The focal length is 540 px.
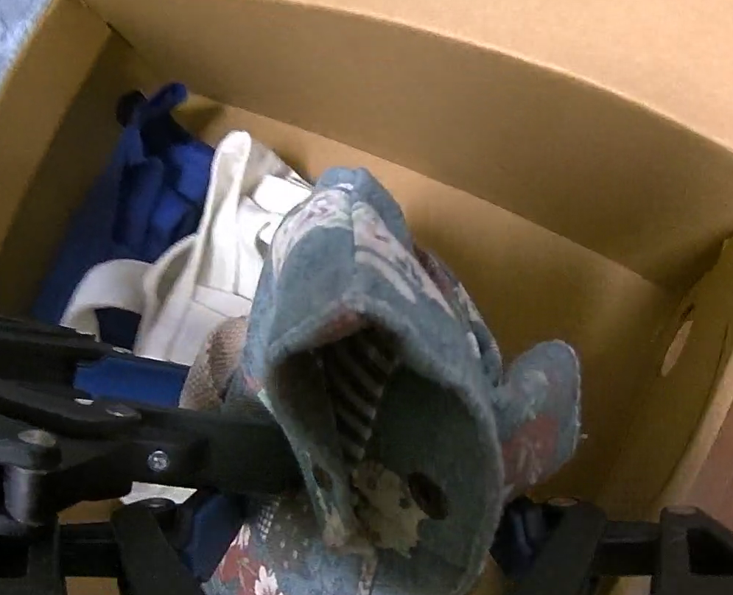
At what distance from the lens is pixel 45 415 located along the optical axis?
0.088 meters

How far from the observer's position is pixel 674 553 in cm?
6.6

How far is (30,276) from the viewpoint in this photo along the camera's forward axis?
26.4cm

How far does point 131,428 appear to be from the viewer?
0.299 feet

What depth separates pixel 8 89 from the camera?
0.216 metres

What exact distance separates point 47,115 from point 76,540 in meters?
0.247

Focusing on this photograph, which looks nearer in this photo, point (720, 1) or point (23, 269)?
point (720, 1)

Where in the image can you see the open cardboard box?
(516, 53)

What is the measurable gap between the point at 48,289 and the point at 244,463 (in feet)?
0.731

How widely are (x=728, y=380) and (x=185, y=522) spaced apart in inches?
4.47

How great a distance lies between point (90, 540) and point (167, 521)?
17 millimetres

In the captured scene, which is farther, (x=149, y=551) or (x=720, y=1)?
(x=720, y=1)

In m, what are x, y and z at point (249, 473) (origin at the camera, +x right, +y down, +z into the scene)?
(-0.023, 0.034, 0.101)

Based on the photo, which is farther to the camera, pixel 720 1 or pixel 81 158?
pixel 81 158

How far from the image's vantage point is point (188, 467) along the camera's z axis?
9.4 cm

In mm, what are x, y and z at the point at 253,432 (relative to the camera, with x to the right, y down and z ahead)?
(-22, 26, 102)

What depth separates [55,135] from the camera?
9.81 inches

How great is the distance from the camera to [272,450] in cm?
10.3
